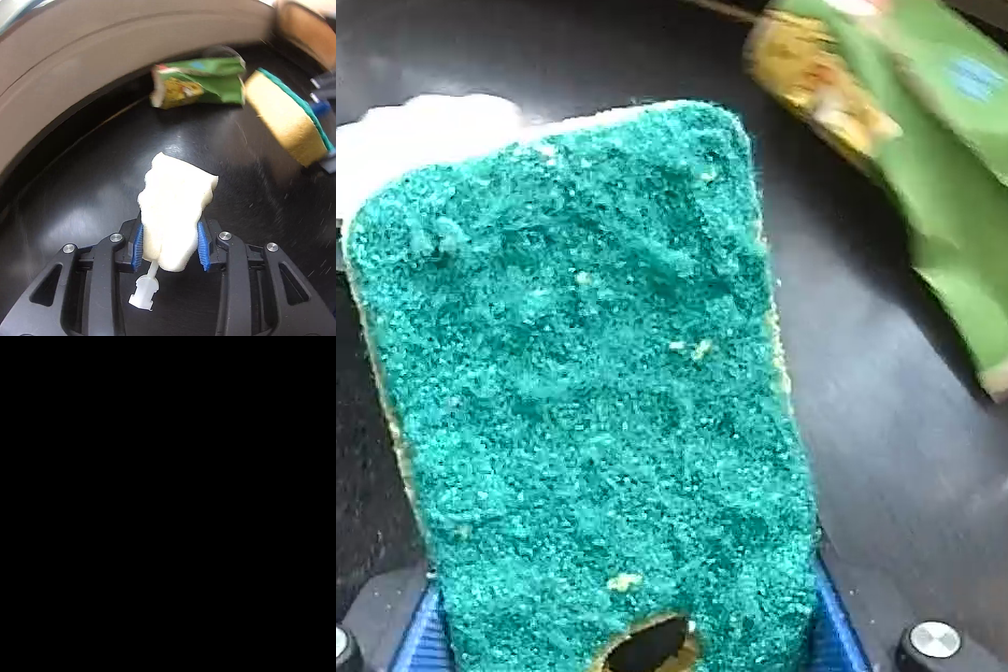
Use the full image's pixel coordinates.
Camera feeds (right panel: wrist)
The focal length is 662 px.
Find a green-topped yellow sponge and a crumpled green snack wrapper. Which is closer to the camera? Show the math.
Green-topped yellow sponge: pixel (584, 402), depth ≈ 9.3 cm
Crumpled green snack wrapper: pixel (961, 187), depth ≈ 15.2 cm
Depths: 9.3 < 15.2
Closer to the camera: green-topped yellow sponge
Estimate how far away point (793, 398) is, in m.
0.168
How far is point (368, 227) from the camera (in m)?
0.086
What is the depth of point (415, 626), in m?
0.085
